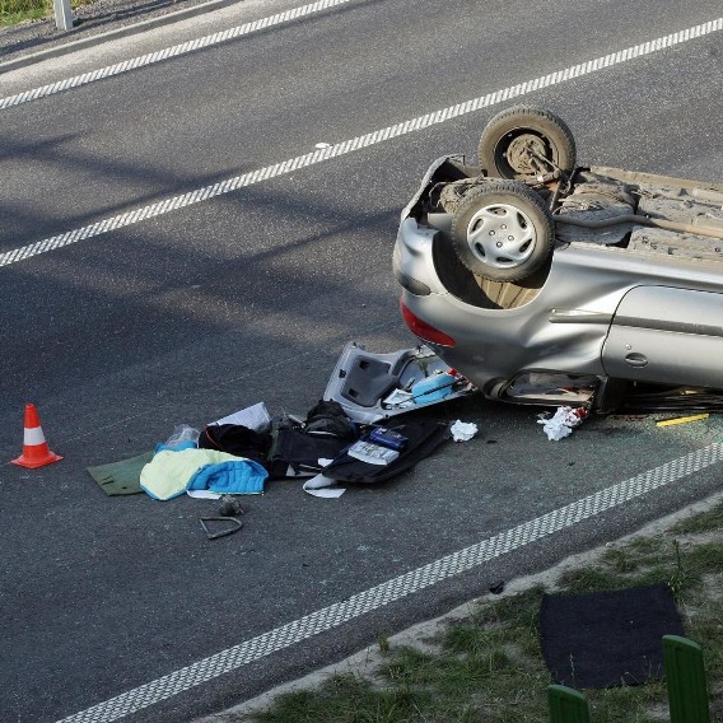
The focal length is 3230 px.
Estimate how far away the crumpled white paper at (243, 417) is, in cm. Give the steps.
Endpoints: (214, 424), (264, 403)
Actual size ≈ 32.5 cm
Size in the image = √((264 − 214)² + (424 − 403)²) = 54 px
Depth = focal length × actual size ÷ size in the image = 3230 × 32.5 ÷ 54 = 1944.0 cm
